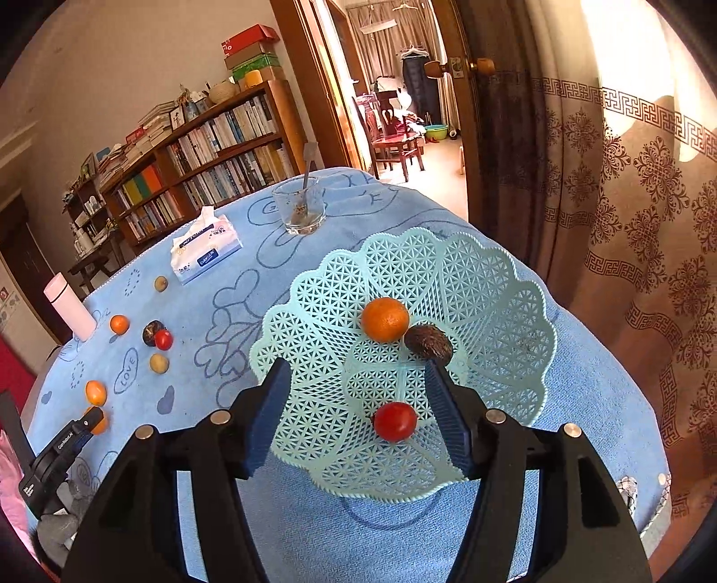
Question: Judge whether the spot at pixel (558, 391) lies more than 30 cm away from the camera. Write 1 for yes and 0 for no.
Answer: 0

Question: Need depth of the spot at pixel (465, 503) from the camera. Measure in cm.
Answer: 12.3 cm

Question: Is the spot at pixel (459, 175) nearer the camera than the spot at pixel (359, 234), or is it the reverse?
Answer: the spot at pixel (359, 234)

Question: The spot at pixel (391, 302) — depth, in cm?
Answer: 22.2 cm

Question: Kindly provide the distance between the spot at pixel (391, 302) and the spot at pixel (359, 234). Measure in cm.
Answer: 16.7 cm

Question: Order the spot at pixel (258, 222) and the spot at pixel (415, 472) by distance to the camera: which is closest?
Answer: the spot at pixel (415, 472)

